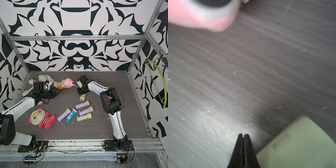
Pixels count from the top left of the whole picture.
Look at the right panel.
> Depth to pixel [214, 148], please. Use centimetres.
12.4 centimetres
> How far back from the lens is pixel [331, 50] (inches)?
3.9 inches
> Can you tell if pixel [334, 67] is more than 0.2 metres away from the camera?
No
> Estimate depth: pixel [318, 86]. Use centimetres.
10.2 centimetres
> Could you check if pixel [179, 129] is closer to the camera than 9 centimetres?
No
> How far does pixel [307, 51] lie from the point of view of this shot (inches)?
4.0 inches
